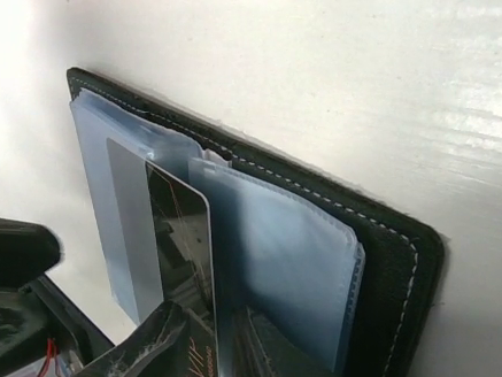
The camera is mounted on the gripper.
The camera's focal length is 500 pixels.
Turning the photo upside down by spinning it 180 degrees, on which side would the card holder near column 399, row 240 appear, left or right?
left
Suppose the card holder near column 399, row 240 gets nudged to the right in the picture; would it end up more centred?
no
